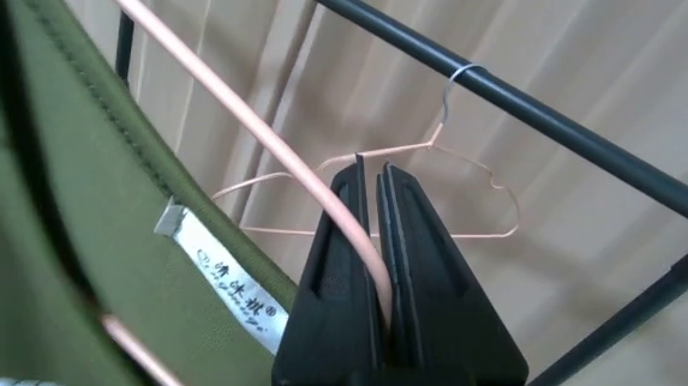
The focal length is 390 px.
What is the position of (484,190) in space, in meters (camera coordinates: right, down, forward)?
(0.231, -0.004, 0.640)

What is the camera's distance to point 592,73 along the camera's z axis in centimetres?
51.1

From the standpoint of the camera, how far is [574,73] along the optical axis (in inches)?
20.44

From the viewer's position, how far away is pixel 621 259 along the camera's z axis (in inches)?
23.88

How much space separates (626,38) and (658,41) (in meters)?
0.034

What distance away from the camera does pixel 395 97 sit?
0.627 m

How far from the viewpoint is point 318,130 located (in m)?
0.707

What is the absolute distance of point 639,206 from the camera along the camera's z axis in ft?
1.851

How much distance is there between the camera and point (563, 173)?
0.582 metres

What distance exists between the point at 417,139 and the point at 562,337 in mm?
448

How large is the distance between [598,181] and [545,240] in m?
0.124

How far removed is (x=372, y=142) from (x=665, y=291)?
0.449 m

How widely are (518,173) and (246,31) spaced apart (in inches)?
19.96

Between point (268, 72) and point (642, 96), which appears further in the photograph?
point (268, 72)

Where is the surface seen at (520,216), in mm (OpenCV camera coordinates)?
(288, 38, 636)

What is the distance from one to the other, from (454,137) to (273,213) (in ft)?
1.385

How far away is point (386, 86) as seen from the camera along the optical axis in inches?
24.54

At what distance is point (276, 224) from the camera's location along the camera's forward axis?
2.842 ft

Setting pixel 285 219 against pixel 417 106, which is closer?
pixel 417 106

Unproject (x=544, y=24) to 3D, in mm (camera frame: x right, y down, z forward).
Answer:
(259, -218, 504)
